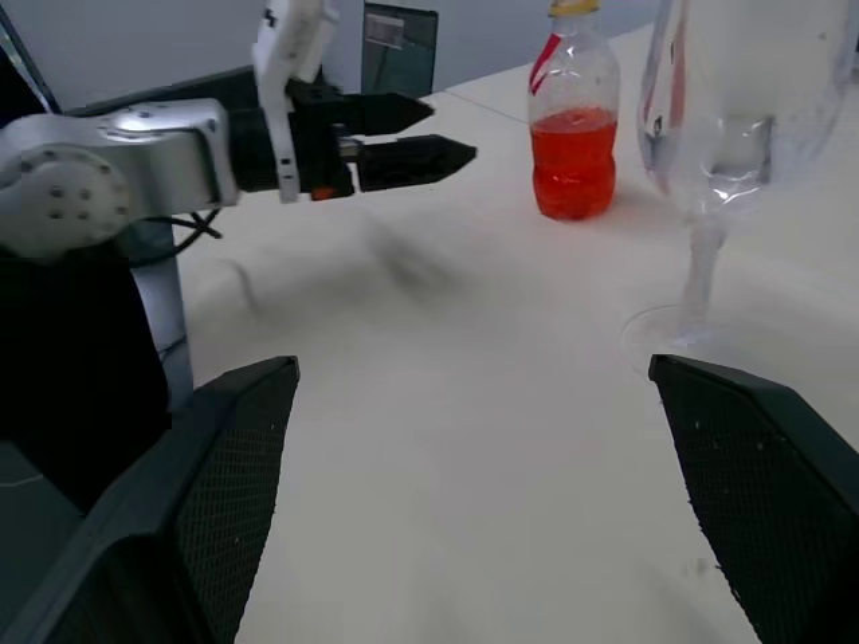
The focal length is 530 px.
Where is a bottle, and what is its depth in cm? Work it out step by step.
Pixel: (573, 87)
Edges: (529, 110), (616, 110)
Apparent span = 616 - 529 = 87 px
Physical span ≈ 5.7 cm
Distance from the camera = focal length × physical span / apparent span = 530 × 5.7 / 87 = 34.7 cm
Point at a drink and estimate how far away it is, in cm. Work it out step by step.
Pixel: (573, 140)
Edges: (574, 109), (574, 219)
Apparent span = 219 - 109 = 110 px
Physical span ≈ 7.7 cm
Distance from the camera = focal length × physical span / apparent span = 530 × 7.7 / 110 = 37.1 cm
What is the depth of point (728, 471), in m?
0.079
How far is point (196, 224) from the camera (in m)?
0.397
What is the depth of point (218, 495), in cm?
6.6
